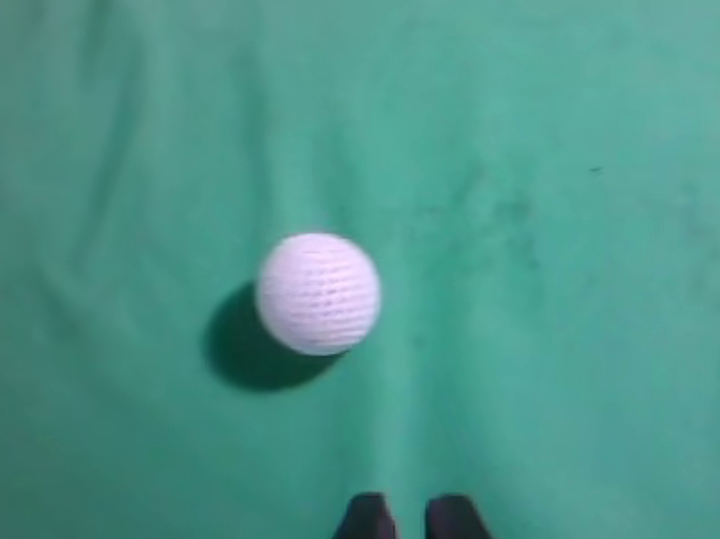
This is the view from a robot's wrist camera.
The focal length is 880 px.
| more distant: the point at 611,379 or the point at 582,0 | the point at 582,0 |
